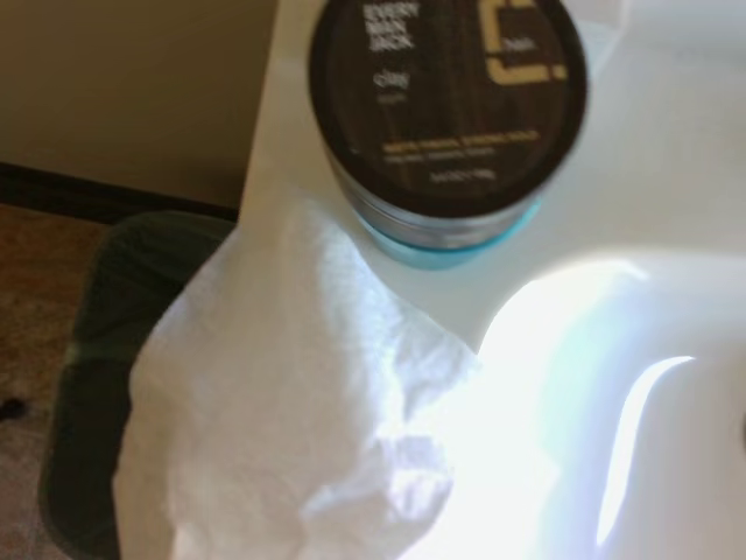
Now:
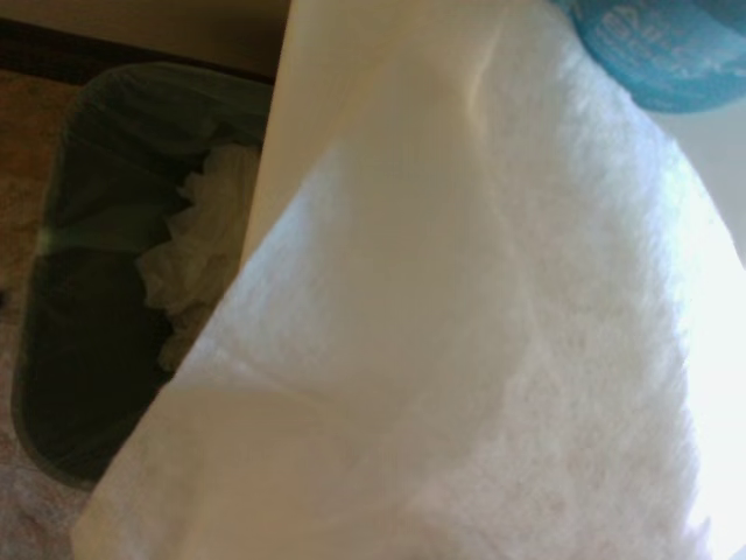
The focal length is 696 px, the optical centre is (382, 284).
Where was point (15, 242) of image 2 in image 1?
[39, 356]
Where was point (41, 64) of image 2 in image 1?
[70, 206]
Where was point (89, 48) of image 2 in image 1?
[112, 193]
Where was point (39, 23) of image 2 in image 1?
[71, 175]
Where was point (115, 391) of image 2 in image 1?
hidden
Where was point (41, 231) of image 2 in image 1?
[70, 345]
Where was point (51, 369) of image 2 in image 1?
[71, 461]
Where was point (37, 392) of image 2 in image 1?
[59, 481]
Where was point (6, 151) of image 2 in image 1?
[35, 278]
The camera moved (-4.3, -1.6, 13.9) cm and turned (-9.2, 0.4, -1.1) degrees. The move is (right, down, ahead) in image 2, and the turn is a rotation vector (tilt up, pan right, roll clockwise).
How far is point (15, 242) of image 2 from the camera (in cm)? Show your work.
In image 1: (39, 356)
Lens distortion: small
With the camera's turn undone = (39, 356) rotated by (9.2, -0.4, 1.1) degrees = (34, 237)
Parallax in x = 34 − 15 = 19 px
Pixels from centre = 34 − 382 = -348 px
Depth = (focal length × move right − pixels from centre × move ahead) / parallax = (696 × (-4.3) − (-348) × 13.9) / 19 = (-2992.8 − (-4837.2)) / 19 = 1844.4 / 19 = 97.1 cm
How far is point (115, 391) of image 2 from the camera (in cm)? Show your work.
In image 1: hidden, so can't triangulate
Depth by eye ≈ 73.4 cm
